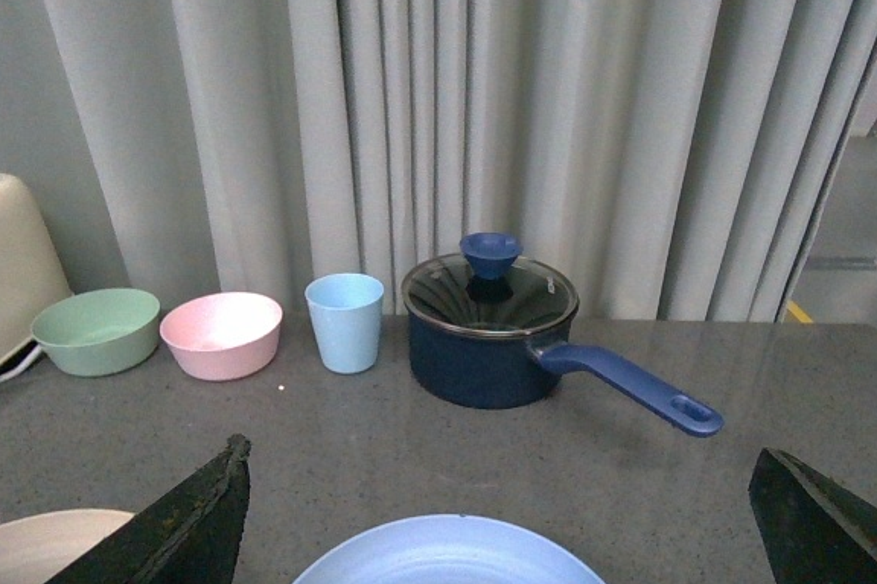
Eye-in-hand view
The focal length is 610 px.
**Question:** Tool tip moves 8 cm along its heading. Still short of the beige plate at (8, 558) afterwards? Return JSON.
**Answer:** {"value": true}

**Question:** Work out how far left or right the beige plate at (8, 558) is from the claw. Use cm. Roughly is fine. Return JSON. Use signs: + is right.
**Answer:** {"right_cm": -29}

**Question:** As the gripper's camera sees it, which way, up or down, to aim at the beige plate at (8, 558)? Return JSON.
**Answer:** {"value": "down"}

